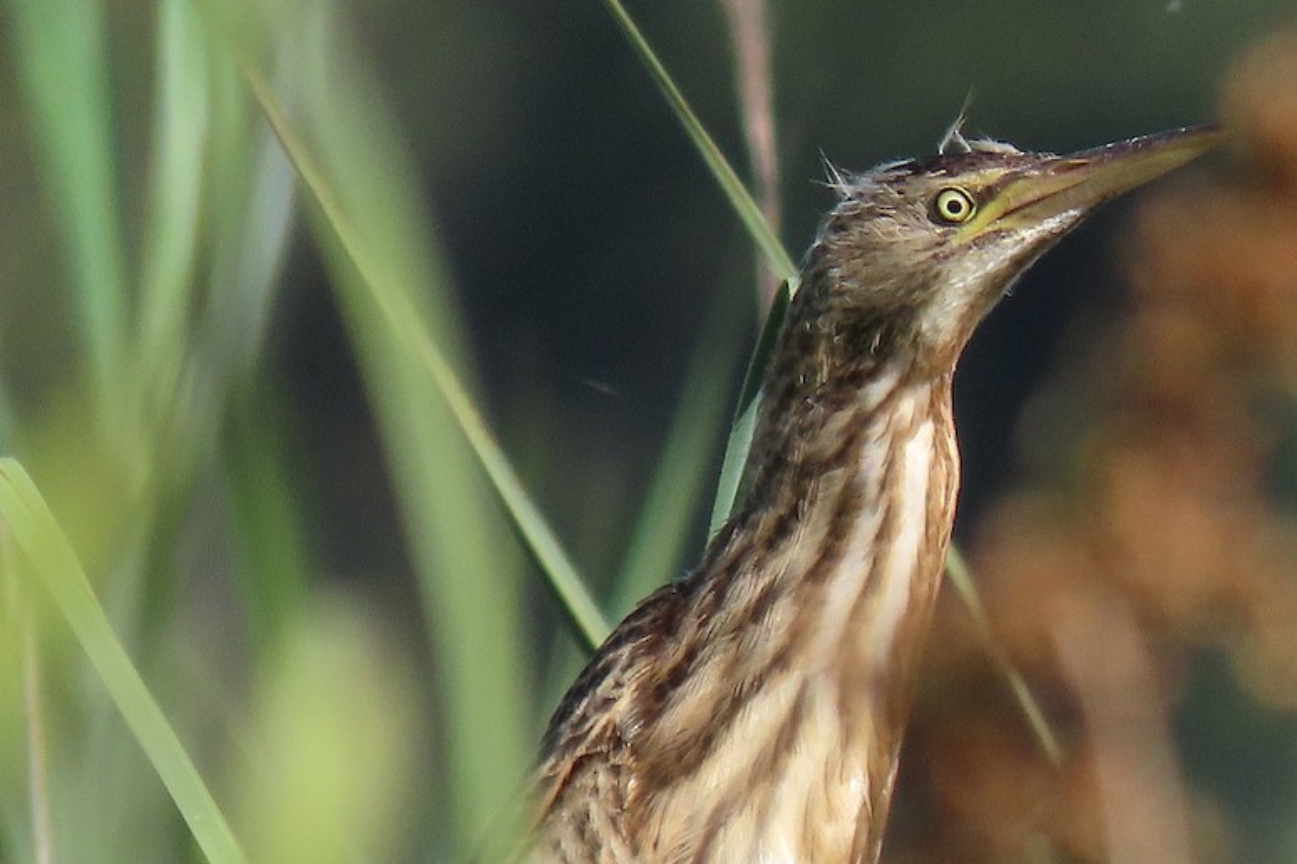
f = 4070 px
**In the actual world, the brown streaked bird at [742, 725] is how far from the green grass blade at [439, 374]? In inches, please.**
9.0 in

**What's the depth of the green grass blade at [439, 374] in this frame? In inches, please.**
31.9 in

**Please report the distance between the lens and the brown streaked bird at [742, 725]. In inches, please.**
40.3 in

